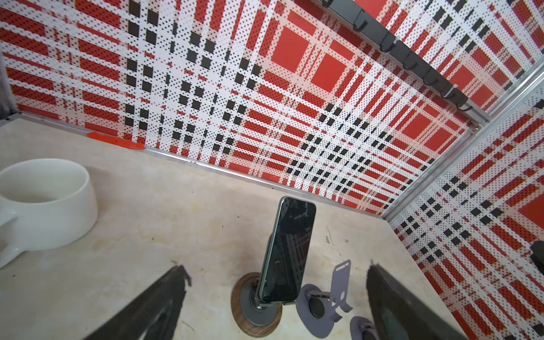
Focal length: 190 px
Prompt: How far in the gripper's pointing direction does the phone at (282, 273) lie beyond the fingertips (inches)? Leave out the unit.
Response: 5.0

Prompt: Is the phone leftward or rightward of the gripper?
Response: right

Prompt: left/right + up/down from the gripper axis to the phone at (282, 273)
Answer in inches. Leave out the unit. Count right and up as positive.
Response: 0.5, -6.8

